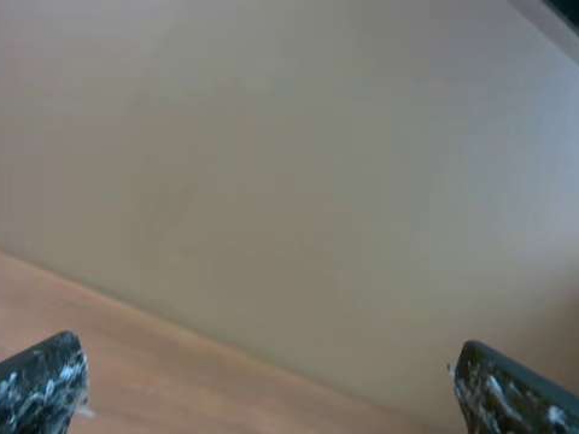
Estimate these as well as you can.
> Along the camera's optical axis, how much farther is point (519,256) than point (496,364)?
The gap is 68.9 cm.
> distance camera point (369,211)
I'd estimate 68.4 cm.
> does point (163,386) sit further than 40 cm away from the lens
yes
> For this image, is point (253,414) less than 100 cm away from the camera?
yes
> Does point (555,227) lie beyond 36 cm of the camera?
yes
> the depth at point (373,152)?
Point (373,152) sits about 66.0 cm away.
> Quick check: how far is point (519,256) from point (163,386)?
Close to 68.3 cm.
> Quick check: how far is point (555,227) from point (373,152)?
Roughly 41.4 cm.
